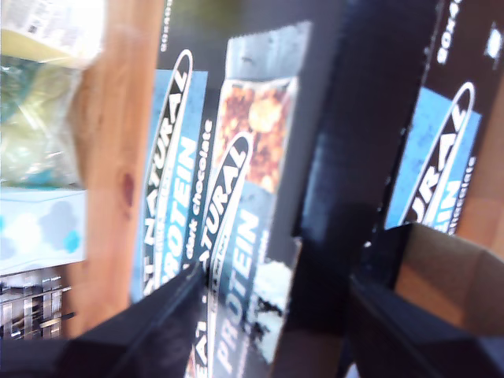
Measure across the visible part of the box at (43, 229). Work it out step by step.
Physical size ~ 10.0 cm
Endpoints: (43, 189), (43, 267)
Apparent size = 267 - 189 = 78 px
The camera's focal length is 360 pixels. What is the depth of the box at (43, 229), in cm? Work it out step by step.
Depth = focal length * physical size / apparent size = 360 * 10.0 / 78 = 46.2 cm
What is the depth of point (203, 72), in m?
0.14
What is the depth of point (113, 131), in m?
0.42
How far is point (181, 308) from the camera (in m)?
0.10
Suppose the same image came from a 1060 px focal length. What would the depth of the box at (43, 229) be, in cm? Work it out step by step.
Depth = focal length * physical size / apparent size = 1060 * 10.0 / 78 = 135.9 cm
